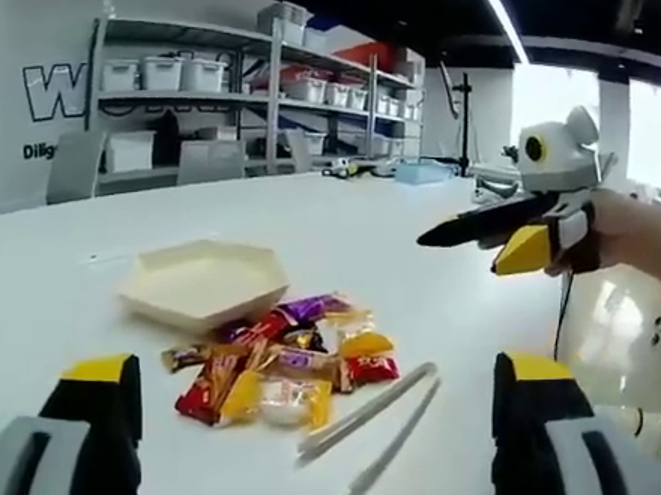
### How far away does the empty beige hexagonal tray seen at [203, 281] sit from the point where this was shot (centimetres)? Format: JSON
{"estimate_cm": 39}

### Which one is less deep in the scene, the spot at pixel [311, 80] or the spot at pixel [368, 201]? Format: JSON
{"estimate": "spot at pixel [368, 201]"}

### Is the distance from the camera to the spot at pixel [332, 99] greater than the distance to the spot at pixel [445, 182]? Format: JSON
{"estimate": true}

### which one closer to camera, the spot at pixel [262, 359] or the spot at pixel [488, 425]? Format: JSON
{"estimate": "spot at pixel [488, 425]"}

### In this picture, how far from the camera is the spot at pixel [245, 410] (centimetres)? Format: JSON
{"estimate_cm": 20}

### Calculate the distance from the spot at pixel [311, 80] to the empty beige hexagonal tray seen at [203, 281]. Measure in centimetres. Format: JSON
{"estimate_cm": 290}

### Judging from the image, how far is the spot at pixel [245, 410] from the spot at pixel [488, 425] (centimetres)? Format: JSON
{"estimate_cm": 18}

